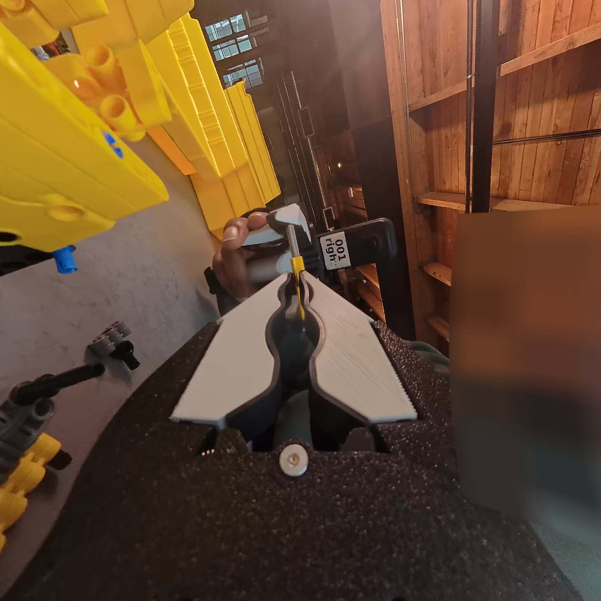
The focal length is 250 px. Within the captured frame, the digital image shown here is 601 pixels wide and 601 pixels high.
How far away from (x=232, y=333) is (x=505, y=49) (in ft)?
12.42

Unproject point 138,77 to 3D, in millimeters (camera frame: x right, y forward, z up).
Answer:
(-44, 68, 60)

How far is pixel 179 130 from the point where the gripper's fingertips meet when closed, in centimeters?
25.7

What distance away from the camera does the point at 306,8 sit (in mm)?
3448

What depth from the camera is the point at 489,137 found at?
2.43 m

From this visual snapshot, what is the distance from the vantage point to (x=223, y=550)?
4.1 centimetres

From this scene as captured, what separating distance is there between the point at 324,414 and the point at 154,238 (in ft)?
0.71

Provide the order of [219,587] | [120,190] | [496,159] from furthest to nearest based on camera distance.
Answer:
[496,159], [120,190], [219,587]

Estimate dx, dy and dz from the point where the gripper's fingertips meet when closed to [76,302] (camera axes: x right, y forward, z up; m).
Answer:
(-0.106, -0.034, -0.015)

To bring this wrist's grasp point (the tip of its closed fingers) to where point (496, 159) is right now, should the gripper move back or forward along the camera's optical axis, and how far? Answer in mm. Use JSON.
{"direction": "forward", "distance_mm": 2690}

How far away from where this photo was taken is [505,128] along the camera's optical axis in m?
2.63

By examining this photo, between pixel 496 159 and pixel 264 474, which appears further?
pixel 496 159

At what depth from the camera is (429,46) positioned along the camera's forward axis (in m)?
3.12

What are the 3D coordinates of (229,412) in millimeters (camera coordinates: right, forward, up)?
(-18, 65, -29)

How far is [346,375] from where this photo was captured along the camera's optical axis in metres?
0.08

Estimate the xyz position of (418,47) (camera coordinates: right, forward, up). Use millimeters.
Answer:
(1518, 3249, 3260)

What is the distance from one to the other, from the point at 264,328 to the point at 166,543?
0.06 metres

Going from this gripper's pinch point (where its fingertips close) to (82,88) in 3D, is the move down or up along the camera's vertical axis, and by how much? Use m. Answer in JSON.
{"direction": "up", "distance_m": 0.046}

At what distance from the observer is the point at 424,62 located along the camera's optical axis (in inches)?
128.81

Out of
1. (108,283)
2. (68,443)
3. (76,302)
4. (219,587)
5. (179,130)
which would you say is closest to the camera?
(219,587)

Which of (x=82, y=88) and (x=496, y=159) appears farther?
(x=496, y=159)

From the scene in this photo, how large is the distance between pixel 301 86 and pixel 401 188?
102.74 inches

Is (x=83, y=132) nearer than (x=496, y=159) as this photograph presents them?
Yes

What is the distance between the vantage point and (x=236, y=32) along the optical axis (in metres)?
3.89

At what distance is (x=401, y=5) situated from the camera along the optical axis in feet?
9.75

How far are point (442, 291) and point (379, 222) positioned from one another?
495.7 cm
